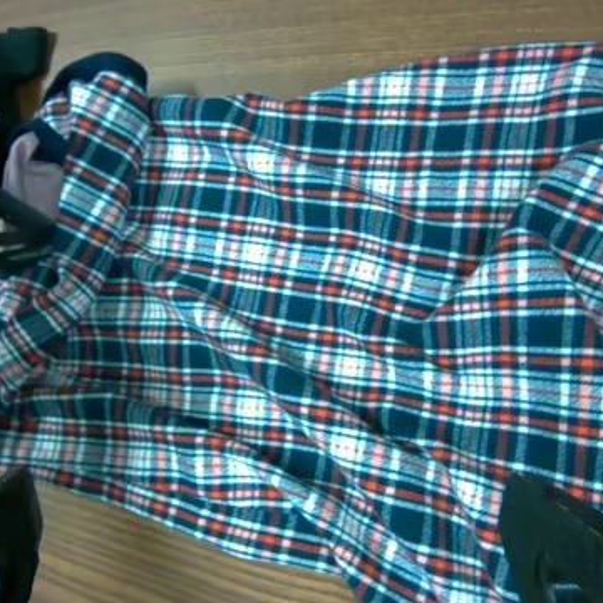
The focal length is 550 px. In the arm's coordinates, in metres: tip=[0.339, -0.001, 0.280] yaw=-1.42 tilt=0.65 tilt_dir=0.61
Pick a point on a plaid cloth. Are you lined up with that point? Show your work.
Plaid cloth: pixel (345, 319)
Spot straight below the gripper: (420, 412)
Error right in the picture: about -0.049 m
Error up in the picture: about 0.063 m
Picture right, in the arm's axes = (cos(yaw), sin(yaw)) = (cos(-1.42), sin(-1.42)) = (0.150, -0.989)
Picture up, in the arm's axes = (-sin(yaw), cos(yaw)) = (0.989, 0.150)
Move = error right * picture right + error up * picture up = -0.049 * (0.150, -0.989) + 0.063 * (0.989, 0.150) = (0.055, 0.058) m
Target = tip + move = (0.339, -0.001) + (0.055, 0.058) = (0.394, 0.057) m
Length of the move = sqrt(0.055^2 + 0.058^2) = 0.080 m
Lined up (within 0.02 m)? 0.080 >= 0.02, so no
